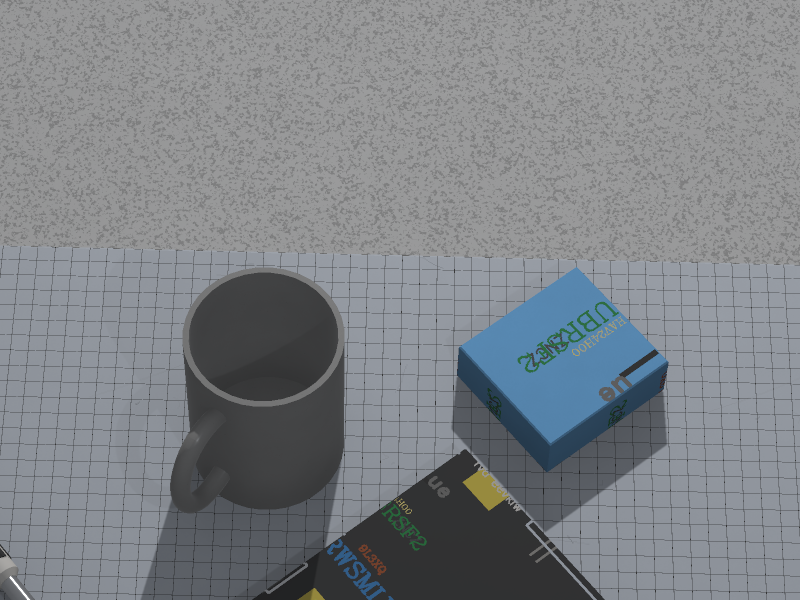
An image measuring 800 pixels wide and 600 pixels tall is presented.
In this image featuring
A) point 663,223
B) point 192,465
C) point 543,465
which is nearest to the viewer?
point 192,465

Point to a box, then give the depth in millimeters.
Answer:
(561, 369), 1493 millimeters

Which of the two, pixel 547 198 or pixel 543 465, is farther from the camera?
pixel 547 198

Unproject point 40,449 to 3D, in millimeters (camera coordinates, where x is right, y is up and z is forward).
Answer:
(-182, -76, 1498)

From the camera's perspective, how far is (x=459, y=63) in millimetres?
2693

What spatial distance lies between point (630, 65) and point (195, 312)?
133.0 cm

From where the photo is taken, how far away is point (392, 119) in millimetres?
2659

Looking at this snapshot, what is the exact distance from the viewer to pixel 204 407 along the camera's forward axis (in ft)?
4.65

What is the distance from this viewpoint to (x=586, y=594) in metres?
1.43

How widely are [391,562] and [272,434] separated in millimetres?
88

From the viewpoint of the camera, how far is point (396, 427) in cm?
150.8

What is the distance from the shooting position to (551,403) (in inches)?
58.38

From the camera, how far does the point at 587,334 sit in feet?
4.93

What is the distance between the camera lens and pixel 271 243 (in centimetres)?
258.8

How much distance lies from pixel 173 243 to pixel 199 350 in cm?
114.0

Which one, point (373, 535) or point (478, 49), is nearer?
point (373, 535)

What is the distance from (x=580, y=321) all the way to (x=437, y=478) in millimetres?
116

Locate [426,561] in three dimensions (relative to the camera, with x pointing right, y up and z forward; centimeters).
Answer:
(1.3, -12.7, 143.9)
